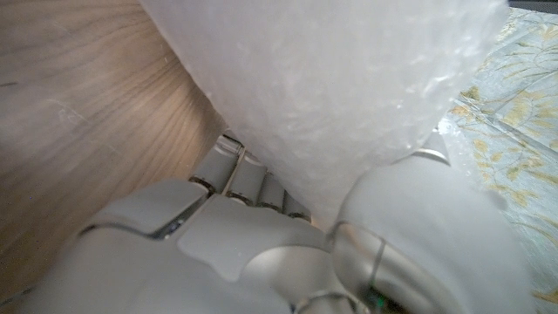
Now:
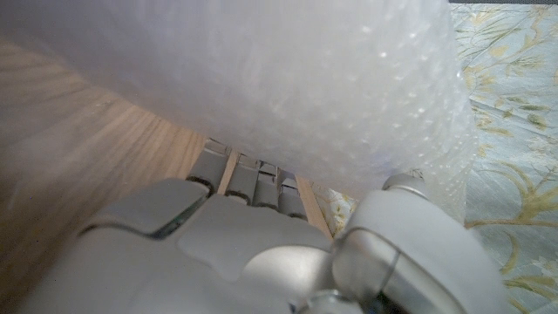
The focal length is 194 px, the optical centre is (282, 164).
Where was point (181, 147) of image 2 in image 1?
[136, 150]
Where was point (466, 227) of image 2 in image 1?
hidden
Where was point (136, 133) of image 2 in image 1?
[57, 130]
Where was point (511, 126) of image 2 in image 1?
out of view
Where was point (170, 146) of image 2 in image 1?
[117, 148]
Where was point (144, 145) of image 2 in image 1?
[66, 148]
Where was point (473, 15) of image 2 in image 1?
[545, 26]
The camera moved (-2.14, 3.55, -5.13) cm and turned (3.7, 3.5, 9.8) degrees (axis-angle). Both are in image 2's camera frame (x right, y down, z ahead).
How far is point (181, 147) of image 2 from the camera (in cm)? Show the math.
Match in image 1: (136, 150)
Lens distortion: small
Corrected for the turn = (136, 150) rotated by (-3.7, -3.5, -9.8) degrees = (117, 189)
Shift in x = 117 - 181 = -64 px
Pixels from centre = 117 - 282 = -165 px
Depth = (focal length × move right - pixels from centre × move ahead) / shift = (194 × (-2.14) - (-165) × (-5.13)) / (-64) = (-415.16 - 846.45) / (-64) = -1261.61 / (-64) = 19.7 cm
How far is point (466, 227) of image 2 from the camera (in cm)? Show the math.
Match in image 1: hidden, so can't triangulate
Estimated depth ≈ 38.3 cm
